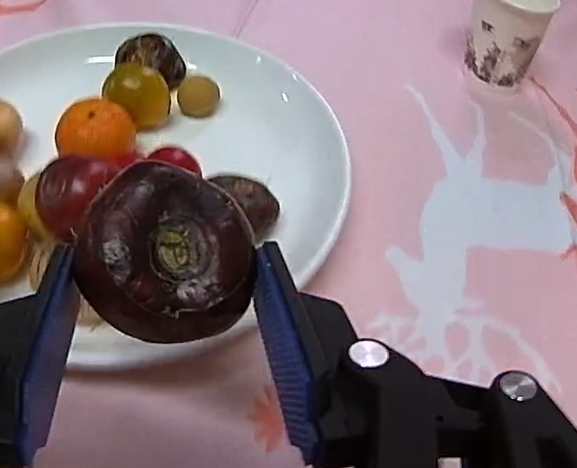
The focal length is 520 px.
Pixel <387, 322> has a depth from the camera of 255 millimeters.
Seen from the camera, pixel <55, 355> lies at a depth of 89 millimeters.
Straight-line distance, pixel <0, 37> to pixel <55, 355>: 371 millimeters.
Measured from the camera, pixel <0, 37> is 351 millimeters away.
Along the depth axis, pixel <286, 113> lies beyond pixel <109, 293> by 213 millimeters.
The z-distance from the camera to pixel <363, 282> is 268 millimeters.
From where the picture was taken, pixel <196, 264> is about 110 millimeters away.
